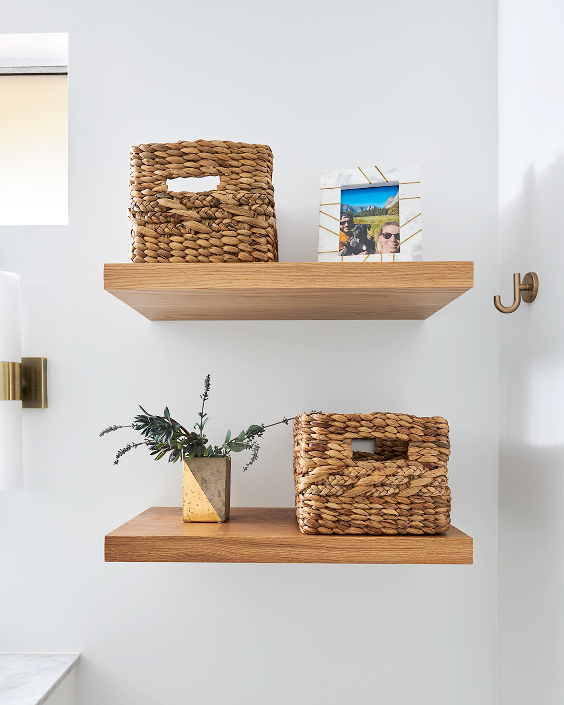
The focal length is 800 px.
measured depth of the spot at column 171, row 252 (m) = 1.33
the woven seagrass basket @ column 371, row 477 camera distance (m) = 1.30
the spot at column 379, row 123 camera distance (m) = 1.56
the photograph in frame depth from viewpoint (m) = 1.38
